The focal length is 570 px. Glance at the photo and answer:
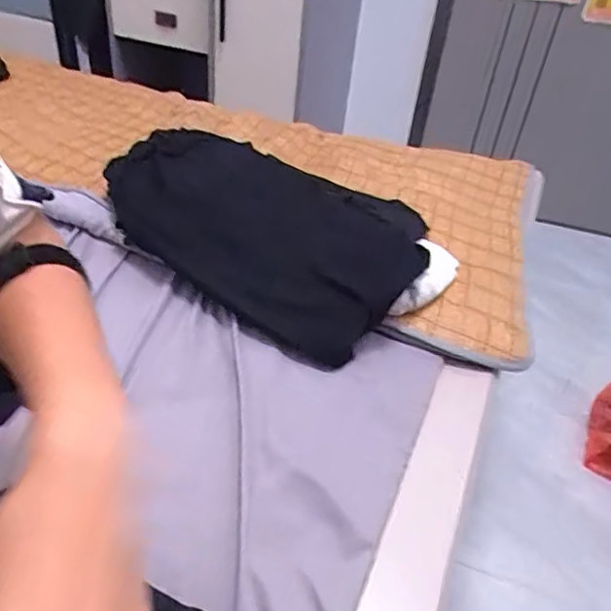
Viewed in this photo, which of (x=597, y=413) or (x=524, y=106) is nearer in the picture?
(x=597, y=413)

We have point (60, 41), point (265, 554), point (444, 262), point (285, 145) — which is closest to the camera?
point (265, 554)

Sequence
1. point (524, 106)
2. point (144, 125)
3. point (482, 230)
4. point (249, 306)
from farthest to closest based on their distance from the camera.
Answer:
point (524, 106) → point (144, 125) → point (482, 230) → point (249, 306)

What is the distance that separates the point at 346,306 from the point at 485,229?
1.253ft

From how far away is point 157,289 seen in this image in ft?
2.38

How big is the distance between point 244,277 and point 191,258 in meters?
0.08

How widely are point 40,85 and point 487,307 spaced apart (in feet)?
3.48

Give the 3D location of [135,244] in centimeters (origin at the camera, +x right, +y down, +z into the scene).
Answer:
(-22.4, -8.0, 74.7)

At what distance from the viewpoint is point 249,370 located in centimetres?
60.6

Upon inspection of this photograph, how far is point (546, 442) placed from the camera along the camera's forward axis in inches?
49.34

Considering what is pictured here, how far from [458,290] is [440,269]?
0.180 ft

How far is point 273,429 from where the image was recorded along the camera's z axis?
1.774 feet

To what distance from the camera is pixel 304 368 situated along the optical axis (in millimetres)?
623

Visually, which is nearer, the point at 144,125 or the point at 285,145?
the point at 285,145

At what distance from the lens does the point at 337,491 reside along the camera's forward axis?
0.50 meters

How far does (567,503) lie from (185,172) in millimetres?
1011

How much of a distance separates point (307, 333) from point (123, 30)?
59.05 inches

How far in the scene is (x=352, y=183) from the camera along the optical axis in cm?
98.6

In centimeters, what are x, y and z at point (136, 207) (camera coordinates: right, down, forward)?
(-22.2, -12.8, 74.3)

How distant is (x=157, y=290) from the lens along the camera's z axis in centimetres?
72.4

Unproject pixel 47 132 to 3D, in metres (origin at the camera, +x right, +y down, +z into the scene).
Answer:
(-0.474, -0.317, 1.037)

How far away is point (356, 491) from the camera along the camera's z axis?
49.7cm

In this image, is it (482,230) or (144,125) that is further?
(144,125)
